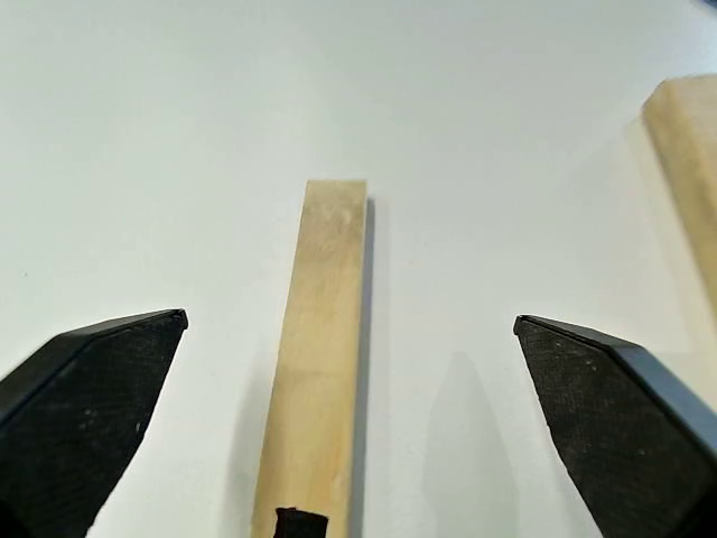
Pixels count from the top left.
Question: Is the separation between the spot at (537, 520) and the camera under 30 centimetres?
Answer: Yes.

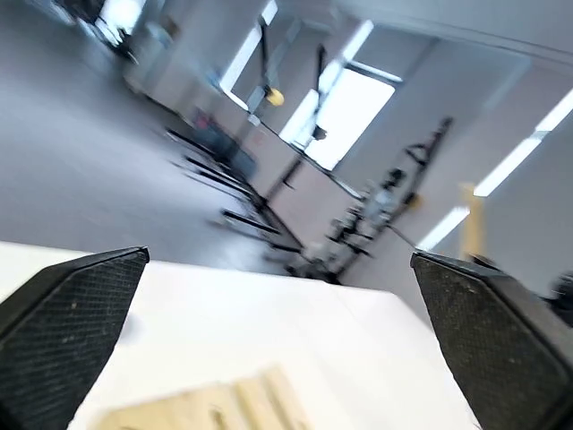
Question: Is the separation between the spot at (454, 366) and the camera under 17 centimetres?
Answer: Yes.

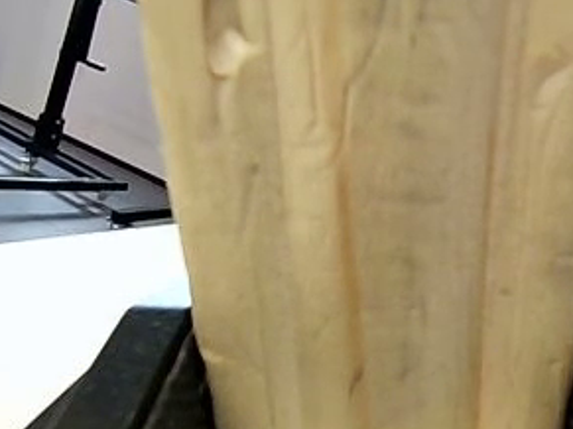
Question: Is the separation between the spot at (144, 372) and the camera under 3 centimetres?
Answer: No.

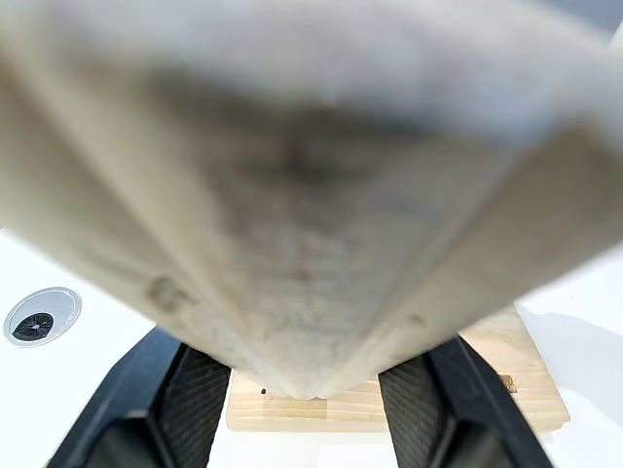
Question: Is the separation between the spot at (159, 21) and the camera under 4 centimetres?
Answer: No.

